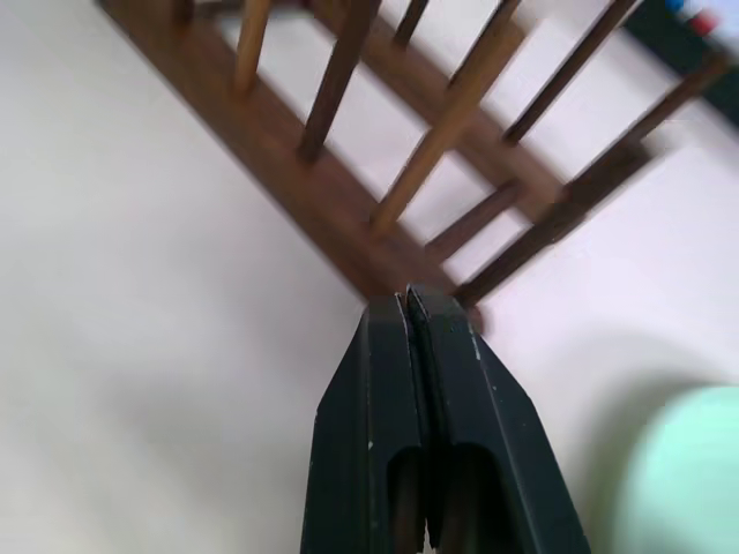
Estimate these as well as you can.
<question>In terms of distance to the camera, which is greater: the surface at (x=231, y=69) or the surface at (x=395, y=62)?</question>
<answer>The surface at (x=395, y=62).</answer>
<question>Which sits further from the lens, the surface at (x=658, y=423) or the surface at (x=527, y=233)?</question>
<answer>The surface at (x=658, y=423).</answer>
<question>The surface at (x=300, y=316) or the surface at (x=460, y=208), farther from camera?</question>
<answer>The surface at (x=460, y=208).</answer>
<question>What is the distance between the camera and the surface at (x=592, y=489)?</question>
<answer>Approx. 16 cm.</answer>
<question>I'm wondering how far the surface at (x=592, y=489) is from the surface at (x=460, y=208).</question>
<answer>Approx. 13 cm.</answer>
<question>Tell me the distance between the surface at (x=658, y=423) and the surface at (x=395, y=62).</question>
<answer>Approx. 20 cm.</answer>
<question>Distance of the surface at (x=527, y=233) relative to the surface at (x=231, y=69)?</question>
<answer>Approx. 13 cm.</answer>
